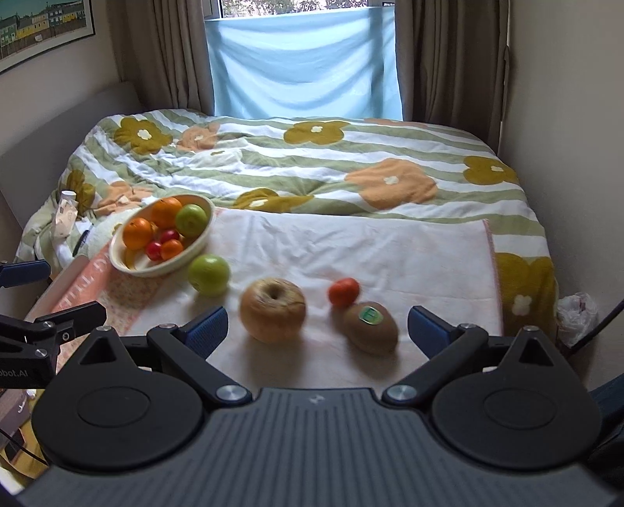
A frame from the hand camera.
what is distance of the spot at <202, 45> to the camera About 131.9 centimetres
Between the spot at <408, 39> and the spot at <280, 194>, how far is it? About 100.6 centimetres
Camera-to-spot at <394, 370> range? About 27.0 centimetres
What is the distance between the spot at <202, 45> and the spot at <74, 185>, measured point to point? About 105.7 centimetres
how far the spot at <314, 125> from the spot at <279, 63> About 58.7 centimetres
Which one is closer up, the spot at <280, 194> or the spot at <408, 39>? The spot at <280, 194>
